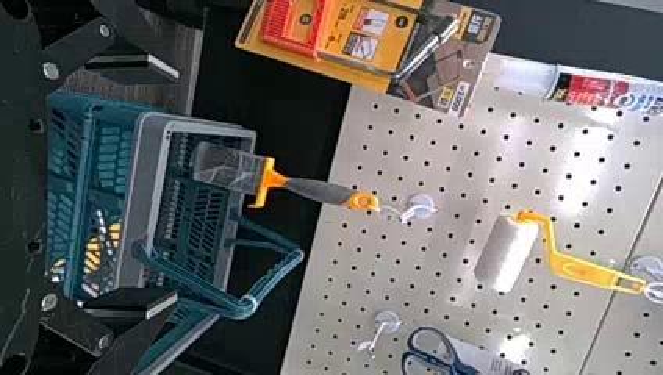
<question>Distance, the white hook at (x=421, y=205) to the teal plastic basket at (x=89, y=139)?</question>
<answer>About 38.5 cm apart.</answer>
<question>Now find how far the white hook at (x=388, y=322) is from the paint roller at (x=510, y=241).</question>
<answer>Straight line: 22.3 cm.</answer>
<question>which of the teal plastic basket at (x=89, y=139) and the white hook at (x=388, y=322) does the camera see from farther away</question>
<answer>The white hook is the more distant one.</answer>
